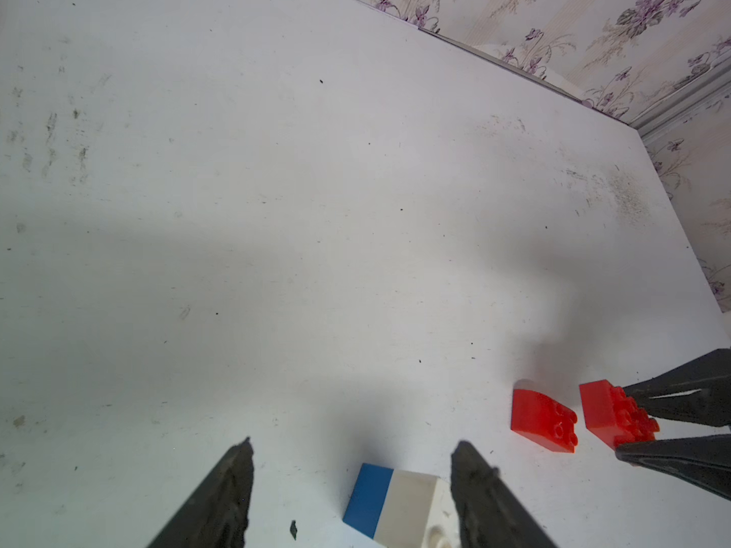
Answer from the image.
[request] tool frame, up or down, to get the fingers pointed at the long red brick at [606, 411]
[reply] Down.
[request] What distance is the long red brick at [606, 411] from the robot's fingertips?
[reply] About 25.1cm.
